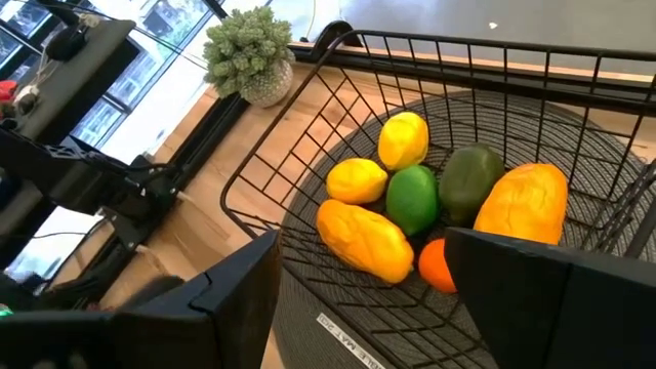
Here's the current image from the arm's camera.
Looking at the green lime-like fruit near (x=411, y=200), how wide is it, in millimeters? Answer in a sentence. Edge to edge, the green lime-like fruit near (x=411, y=200) spans 48 mm.
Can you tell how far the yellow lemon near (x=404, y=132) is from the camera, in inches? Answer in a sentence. The yellow lemon near (x=404, y=132) is at a depth of 13.6 in.
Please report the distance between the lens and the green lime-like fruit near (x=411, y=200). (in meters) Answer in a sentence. The green lime-like fruit near (x=411, y=200) appears at a camera distance of 0.308 m.
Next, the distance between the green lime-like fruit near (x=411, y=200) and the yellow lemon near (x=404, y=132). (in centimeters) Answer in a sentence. Going straight from the green lime-like fruit near (x=411, y=200) to the yellow lemon near (x=404, y=132) covers 7.7 cm.
